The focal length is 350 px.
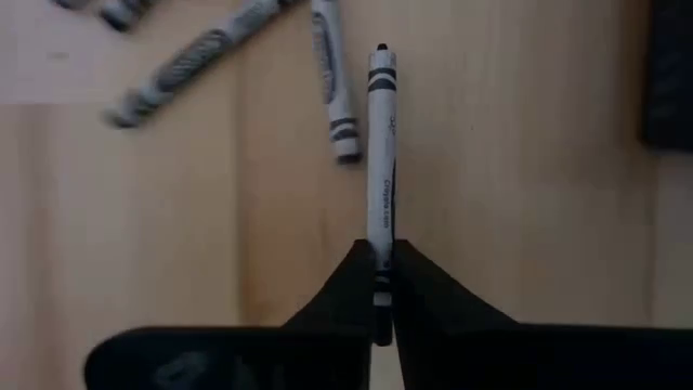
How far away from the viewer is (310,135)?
118 mm

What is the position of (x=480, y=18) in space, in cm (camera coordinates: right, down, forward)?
(4.3, -5.8, 11.3)

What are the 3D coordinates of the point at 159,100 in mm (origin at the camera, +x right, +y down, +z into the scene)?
(-64, -33, 118)

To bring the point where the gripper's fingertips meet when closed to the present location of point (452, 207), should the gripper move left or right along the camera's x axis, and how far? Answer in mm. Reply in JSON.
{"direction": "right", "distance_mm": 24}

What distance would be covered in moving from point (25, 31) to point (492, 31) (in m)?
0.162

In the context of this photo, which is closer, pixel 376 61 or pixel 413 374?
pixel 413 374

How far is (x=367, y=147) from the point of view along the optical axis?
11.7cm

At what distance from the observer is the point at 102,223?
0.125 m

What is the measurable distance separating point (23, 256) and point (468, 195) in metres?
0.161

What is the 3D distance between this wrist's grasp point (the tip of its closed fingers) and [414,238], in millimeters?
15

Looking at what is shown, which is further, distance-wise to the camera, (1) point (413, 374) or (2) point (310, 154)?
(2) point (310, 154)

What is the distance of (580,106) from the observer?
11.1 cm

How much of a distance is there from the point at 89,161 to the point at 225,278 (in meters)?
0.065

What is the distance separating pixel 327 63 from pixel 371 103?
0.93 inches

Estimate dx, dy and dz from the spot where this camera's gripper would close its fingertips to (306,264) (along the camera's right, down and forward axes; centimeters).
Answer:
(-2.4, 0.4, 1.1)

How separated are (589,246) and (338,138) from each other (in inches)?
3.52

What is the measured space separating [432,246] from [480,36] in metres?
0.070

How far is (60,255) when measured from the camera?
127mm

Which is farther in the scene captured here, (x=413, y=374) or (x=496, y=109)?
(x=496, y=109)

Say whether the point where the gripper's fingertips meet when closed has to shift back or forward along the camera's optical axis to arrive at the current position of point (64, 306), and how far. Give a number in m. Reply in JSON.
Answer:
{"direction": "forward", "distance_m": 0.018}

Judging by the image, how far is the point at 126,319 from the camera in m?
0.126

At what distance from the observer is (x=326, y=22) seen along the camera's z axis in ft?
0.377

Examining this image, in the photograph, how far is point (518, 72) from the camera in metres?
0.112

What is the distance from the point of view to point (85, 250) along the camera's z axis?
12.6 centimetres

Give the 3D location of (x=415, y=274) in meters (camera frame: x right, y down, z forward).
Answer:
(0.015, 0.017, 0.080)
